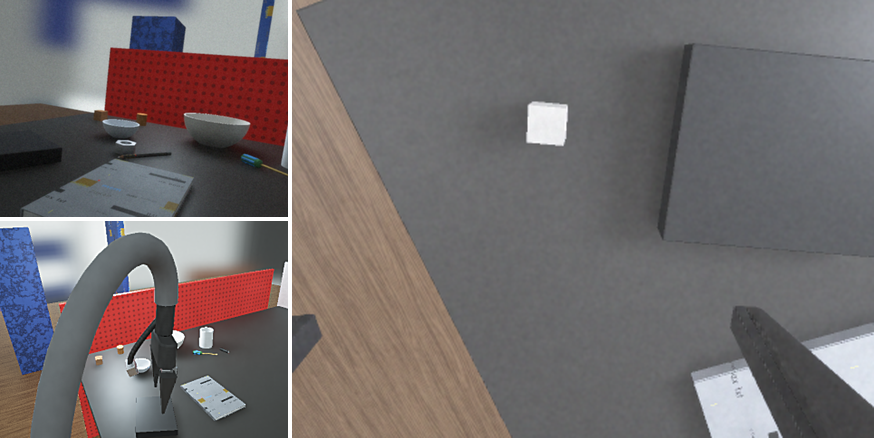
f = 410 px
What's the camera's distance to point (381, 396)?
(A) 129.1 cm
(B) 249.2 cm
(A) 129.1 cm
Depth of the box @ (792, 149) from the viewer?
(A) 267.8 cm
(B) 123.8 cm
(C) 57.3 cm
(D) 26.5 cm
(D) 26.5 cm
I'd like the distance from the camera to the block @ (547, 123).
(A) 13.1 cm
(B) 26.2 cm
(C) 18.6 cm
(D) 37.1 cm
(B) 26.2 cm
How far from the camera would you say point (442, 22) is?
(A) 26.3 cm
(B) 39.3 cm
(A) 26.3 cm
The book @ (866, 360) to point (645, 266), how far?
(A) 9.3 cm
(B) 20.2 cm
(B) 20.2 cm
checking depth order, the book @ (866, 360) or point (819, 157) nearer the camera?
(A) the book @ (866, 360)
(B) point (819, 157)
(B) point (819, 157)
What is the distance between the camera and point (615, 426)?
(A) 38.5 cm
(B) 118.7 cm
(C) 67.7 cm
(A) 38.5 cm
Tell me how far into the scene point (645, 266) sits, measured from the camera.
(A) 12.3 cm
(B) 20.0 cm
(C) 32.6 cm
(C) 32.6 cm
